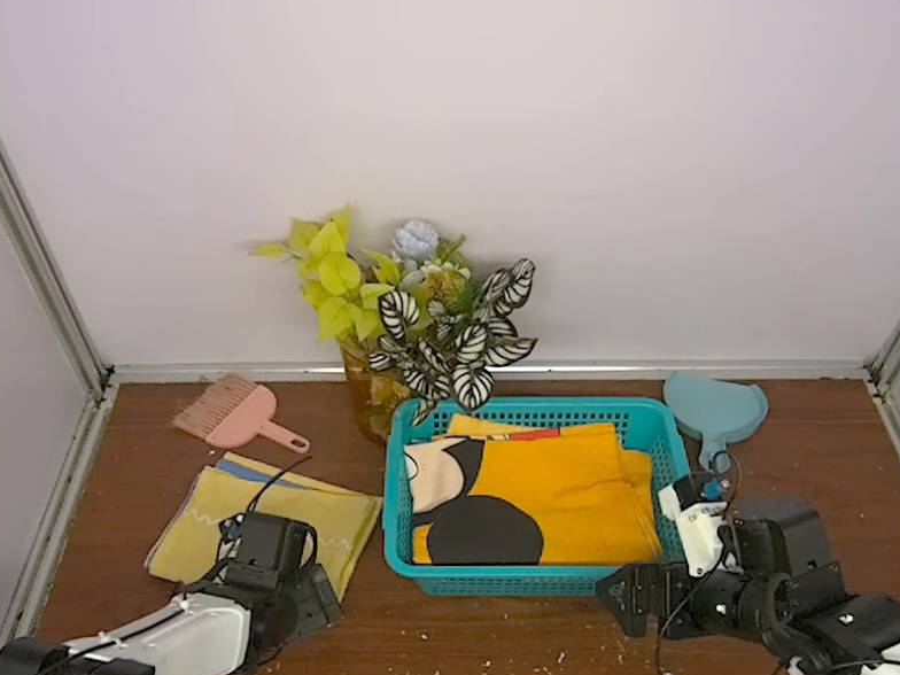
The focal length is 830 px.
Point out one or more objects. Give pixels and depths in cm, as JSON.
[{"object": "artificial potted plant", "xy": [427, 322], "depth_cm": 92.8}]
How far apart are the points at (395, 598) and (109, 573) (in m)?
0.355
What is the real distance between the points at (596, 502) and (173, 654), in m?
0.580
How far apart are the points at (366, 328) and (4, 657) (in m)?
0.517
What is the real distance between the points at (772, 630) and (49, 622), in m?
0.806
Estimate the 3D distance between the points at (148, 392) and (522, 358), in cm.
59.0
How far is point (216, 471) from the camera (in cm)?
110.7
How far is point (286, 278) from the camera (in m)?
0.985
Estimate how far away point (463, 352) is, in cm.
94.0
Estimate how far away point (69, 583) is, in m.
1.024
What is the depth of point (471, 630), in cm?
97.2
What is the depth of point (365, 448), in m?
1.155
